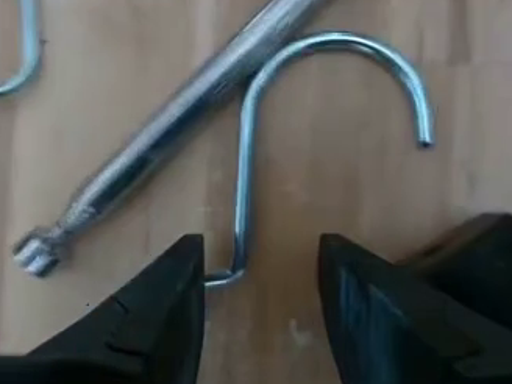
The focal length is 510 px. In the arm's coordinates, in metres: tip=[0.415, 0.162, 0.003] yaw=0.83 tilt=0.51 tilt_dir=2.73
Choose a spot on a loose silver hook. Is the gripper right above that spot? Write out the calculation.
Loose silver hook: pixel (252, 149)
Where the gripper would land: (267, 250)
Offset right in the image: about -0.004 m
Offset up in the image: about 0.022 m
Image right, in the arm's axes = (cos(yaw), sin(yaw)) = (cos(0.83), sin(0.83)) = (0.675, 0.738)
Image up, in the arm's axes = (-sin(yaw), cos(yaw)) = (-0.738, 0.675)
Move = offset right * image right + offset up * image up = -0.004 * (0.675, 0.738) + 0.022 * (-0.738, 0.675) = (-0.019, 0.012) m
New position = tip + move = (0.415, 0.162) + (-0.019, 0.012) = (0.396, 0.174) m
Distance to move = sqrt((-0.019)^2 + 0.012^2) = 0.022 m
Lined up (within 0.02 m)? 0.022 >= 0.02, so no
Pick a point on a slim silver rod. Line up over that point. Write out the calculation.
Slim silver rod: pixel (230, 68)
Where the gripper would land: (267, 250)
Offset right in the image: about -0.008 m
Offset up in the image: about 0.040 m
Image right, in the arm's axes = (cos(yaw), sin(yaw)) = (cos(0.83), sin(0.83)) = (0.675, 0.738)
Image up, in the arm's axes = (-sin(yaw), cos(yaw)) = (-0.738, 0.675)
Move = offset right * image right + offset up * image up = -0.008 * (0.675, 0.738) + 0.040 * (-0.738, 0.675) = (-0.035, 0.021) m
New position = tip + move = (0.415, 0.162) + (-0.035, 0.021) = (0.380, 0.183) m
Distance to move = sqrt((-0.035)^2 + 0.021^2) = 0.041 m
Lined up before the move (within 0.02 m)? 0.041 >= 0.02, so no
